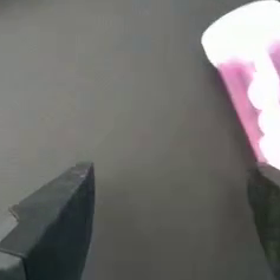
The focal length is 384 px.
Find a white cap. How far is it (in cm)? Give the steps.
Location: (248, 30)
Edges: (233, 9), (255, 50)
Span in the image = sqrt((255 - 233)^2 + (50 - 9)^2) = 47 px
Actual span ≈ 1.5 cm
Distance = focal length * actual span / span in the image = 384 * 1.5 / 47 = 12.3 cm
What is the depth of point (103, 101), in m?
0.128
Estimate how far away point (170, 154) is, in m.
0.123
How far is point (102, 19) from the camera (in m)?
0.137
